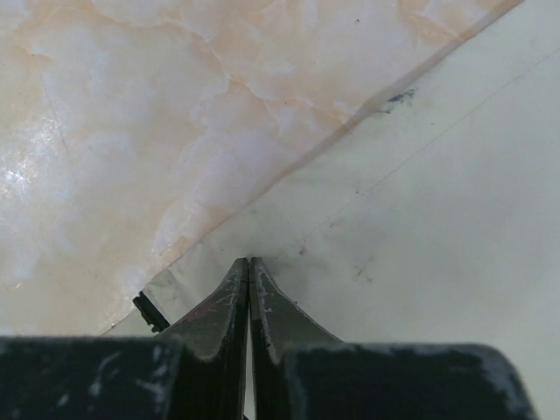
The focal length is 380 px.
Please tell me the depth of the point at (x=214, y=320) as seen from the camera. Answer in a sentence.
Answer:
The point at (x=214, y=320) has a depth from the camera of 8.3cm.
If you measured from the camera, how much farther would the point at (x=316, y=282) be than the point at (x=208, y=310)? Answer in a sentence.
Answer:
Along the optical axis, the point at (x=316, y=282) is offset behind the point at (x=208, y=310) by 6.0cm.
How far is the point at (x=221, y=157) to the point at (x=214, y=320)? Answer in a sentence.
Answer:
The direct distance between the point at (x=221, y=157) and the point at (x=214, y=320) works out to 7.8cm.
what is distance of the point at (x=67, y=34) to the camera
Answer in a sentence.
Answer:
The point at (x=67, y=34) sits 13.7cm from the camera.
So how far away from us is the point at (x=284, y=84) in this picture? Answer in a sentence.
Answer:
By my estimate, the point at (x=284, y=84) is 14.9cm from the camera.
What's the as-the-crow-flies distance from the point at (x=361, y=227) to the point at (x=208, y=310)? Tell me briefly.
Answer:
Straight-line distance, the point at (x=361, y=227) to the point at (x=208, y=310): 8.0cm.
